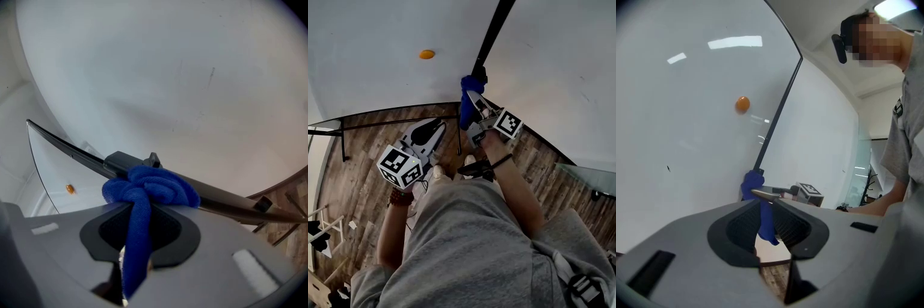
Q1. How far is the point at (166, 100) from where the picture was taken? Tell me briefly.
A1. Close to 0.352 metres.

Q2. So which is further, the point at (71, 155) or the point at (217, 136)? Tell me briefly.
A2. Probably the point at (217, 136).

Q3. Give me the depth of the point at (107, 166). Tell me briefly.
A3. Estimated at 0.107 metres.

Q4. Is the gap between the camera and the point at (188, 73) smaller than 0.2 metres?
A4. No.

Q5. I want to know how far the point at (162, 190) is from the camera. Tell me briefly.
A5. About 0.098 metres.

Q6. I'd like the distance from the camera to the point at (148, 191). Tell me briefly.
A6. Close to 0.099 metres.

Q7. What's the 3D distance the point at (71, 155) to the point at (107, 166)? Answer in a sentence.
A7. My estimate is 0.091 metres.

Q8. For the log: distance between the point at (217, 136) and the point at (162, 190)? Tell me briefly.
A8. ~0.416 metres

